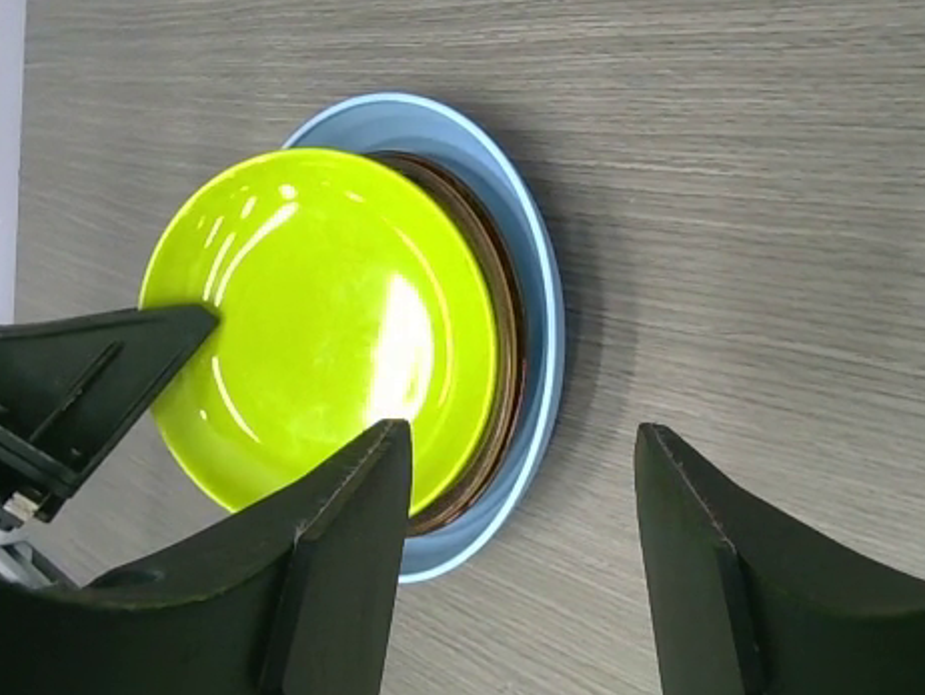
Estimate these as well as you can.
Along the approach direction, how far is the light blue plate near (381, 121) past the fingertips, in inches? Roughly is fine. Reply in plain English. To be level with the light blue plate near (381, 121), the gripper must still advance 8in.
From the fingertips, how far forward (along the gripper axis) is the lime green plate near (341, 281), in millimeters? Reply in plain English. Projected onto the approach axis, the distance from the fingertips to the lime green plate near (341, 281) comes to 140mm.
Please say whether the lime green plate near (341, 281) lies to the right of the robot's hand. nope
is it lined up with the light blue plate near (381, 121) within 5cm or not nope
